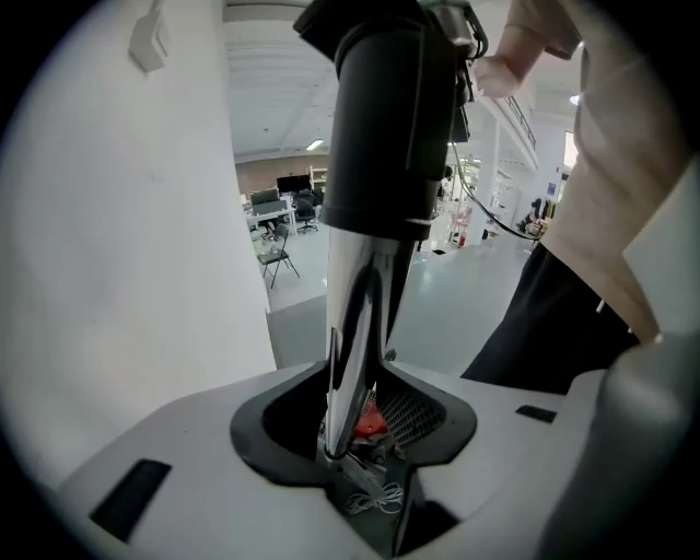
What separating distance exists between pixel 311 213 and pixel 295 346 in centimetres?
433.7

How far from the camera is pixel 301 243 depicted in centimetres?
382.6

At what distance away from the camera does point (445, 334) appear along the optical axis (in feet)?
3.823

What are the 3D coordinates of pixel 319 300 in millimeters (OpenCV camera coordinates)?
(-292, 188, 1564)

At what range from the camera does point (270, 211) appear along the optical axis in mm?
3414

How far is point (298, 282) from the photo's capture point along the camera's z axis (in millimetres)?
2431

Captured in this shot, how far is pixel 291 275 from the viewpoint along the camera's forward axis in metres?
2.613

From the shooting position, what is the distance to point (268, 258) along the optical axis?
84.49 inches

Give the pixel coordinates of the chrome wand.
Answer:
(358,318)

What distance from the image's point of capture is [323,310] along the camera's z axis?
4.778 feet

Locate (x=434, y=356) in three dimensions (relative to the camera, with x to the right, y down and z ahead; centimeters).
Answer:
(58.7, 52.5, 102.1)

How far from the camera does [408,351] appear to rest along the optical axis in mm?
1068
